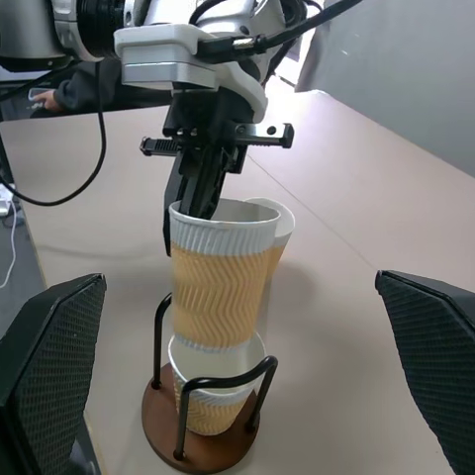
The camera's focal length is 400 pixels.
width check, the paper cup at 220,254 vs 0.025 m: is it wider
True or false? true
Along the viewing direction, how far away is the paper cup at 220,254 in meters? Number only. 0.225
Figure out the length of the paper cup at 220,254. Report lengths in meters. Number only. 0.103
